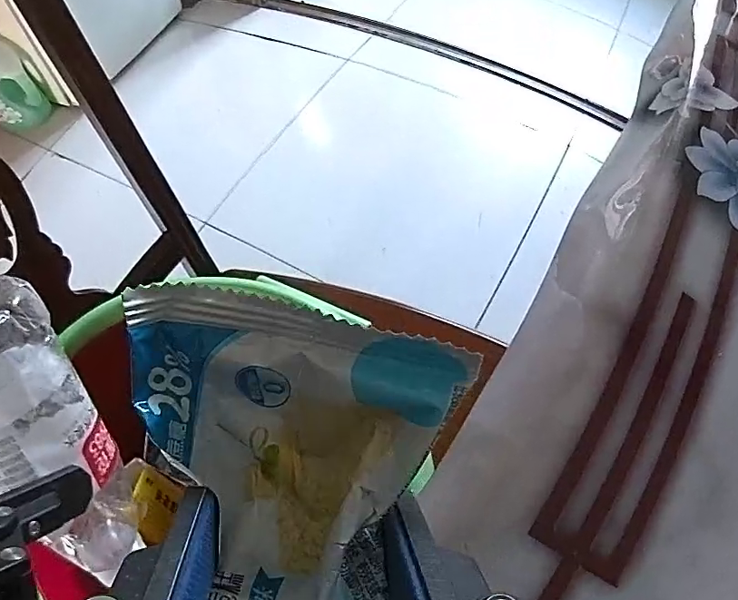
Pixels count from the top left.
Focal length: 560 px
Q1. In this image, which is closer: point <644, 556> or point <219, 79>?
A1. point <644, 556>

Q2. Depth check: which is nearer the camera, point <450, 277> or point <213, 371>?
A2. point <213, 371>

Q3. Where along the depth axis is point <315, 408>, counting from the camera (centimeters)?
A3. 11.4

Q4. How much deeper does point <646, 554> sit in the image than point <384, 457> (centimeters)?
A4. 6.1

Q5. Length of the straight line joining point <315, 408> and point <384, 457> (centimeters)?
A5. 1.8

